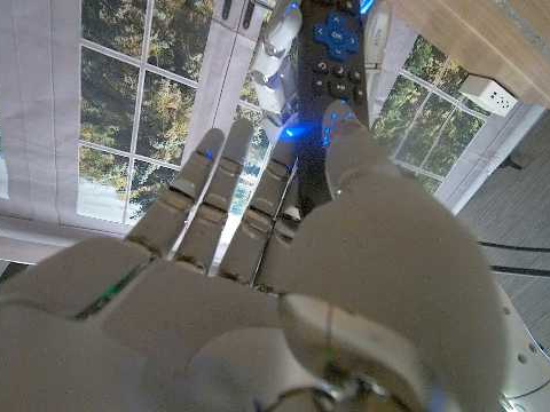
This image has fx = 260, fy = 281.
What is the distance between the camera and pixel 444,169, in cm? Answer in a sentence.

I'd say 92.0 centimeters.

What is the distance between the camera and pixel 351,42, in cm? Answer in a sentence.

I'd say 17.3 centimeters.

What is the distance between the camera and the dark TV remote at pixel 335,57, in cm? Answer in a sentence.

I'd say 16.8 centimeters.

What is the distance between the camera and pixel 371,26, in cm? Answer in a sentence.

I'd say 17.7 centimeters.

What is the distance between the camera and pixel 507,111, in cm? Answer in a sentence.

I'd say 77.9 centimeters.

